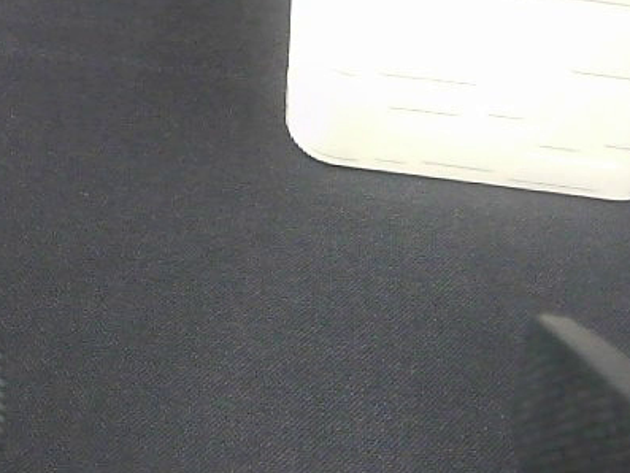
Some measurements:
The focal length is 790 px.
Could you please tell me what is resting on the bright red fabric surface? The surface is dark grey, not red.
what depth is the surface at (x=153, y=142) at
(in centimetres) 45.0 centimetres
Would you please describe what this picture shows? A bright white object with rounded corners and thin broken lines lies on a dark, finely textured surface, with a blurry dark shape at the lower right.
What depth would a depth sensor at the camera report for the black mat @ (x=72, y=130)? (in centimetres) 44.6 centimetres
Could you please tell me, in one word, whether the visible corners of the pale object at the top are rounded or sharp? Rounded
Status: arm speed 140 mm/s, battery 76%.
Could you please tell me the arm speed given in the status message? The arm speed is 140 mm/s.
